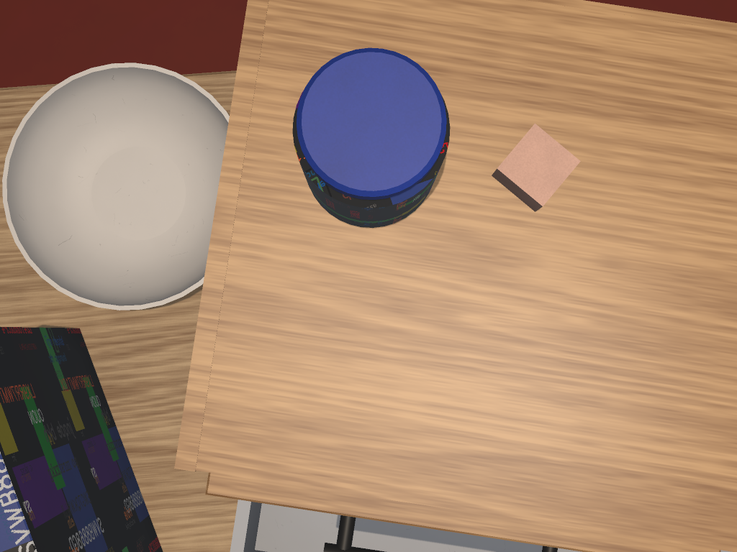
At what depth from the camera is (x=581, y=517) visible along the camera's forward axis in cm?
60.5

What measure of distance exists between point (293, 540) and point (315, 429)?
1.035 feet

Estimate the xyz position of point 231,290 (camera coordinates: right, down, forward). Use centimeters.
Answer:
(-6.3, 0.6, 60.9)

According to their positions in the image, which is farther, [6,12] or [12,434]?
[6,12]

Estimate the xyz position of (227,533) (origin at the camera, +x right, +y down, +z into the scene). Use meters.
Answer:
(-0.098, 0.179, 0.914)

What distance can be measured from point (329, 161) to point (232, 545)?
1.216 feet

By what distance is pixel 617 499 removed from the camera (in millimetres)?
605

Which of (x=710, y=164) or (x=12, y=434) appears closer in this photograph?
(x=710, y=164)

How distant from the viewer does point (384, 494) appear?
60.5 centimetres

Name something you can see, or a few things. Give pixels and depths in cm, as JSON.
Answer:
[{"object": "bowl", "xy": [117, 185], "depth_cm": 92.0}]

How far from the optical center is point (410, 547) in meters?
0.900

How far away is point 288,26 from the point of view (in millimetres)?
614

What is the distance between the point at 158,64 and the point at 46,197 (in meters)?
0.917

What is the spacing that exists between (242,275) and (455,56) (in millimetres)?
142

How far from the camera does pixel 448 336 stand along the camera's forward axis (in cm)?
60.8

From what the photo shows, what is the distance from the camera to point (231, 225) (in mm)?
610

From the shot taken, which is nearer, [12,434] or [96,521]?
[12,434]

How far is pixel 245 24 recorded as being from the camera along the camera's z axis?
61.4 cm
